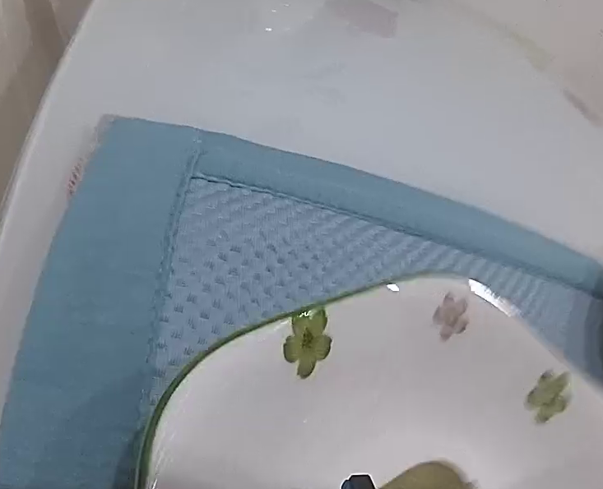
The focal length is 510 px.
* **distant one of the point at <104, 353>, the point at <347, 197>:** The point at <347, 197>
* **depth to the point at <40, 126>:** 18.9 centimeters
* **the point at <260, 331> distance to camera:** 11.8 centimeters
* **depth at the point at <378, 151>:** 27.1 centimeters
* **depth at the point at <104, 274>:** 13.8 centimeters
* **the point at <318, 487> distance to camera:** 12.3 centimeters
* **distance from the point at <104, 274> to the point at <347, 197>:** 10.8 centimeters
